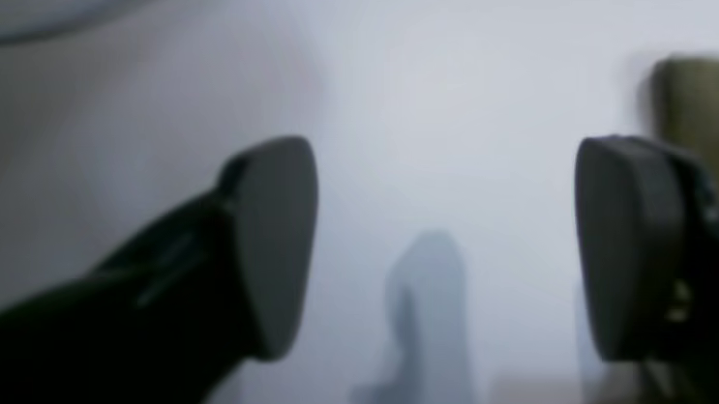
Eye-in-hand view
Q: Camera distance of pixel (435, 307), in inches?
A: ~8 inches
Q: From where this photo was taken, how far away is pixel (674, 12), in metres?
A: ~0.19 metres
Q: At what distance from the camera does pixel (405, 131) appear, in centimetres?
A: ~21 centimetres
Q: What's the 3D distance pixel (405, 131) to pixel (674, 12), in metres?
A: ~0.12 metres
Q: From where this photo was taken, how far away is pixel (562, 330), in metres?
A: ~0.18 metres
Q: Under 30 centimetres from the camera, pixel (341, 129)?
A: yes
